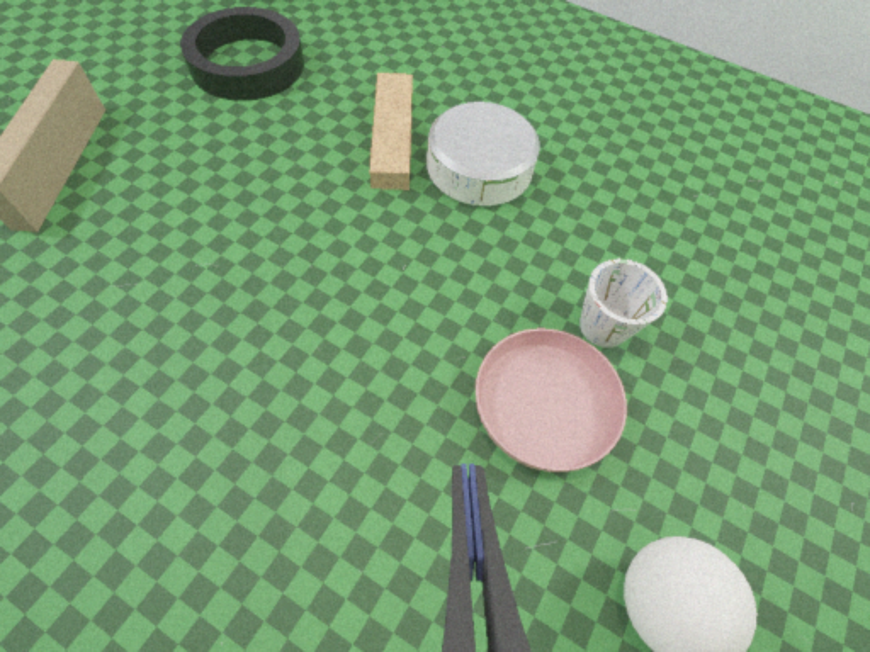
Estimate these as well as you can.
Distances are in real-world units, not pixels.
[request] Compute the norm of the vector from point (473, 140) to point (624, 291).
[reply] 6.2 inches
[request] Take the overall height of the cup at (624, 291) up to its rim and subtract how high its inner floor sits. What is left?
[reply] 1.5 inches
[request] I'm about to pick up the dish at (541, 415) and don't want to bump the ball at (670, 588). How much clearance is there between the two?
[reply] 1.9 inches
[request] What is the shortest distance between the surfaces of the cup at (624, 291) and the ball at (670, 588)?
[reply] 4.6 inches
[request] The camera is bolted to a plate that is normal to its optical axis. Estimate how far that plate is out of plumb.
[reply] 60 degrees
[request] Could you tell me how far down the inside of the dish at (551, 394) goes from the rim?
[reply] 0.5 inches
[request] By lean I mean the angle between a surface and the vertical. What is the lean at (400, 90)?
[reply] 90 degrees
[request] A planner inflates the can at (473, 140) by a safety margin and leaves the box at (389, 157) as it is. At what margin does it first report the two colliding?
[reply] 0.5 inches
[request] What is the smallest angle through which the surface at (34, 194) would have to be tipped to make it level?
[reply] 90 degrees
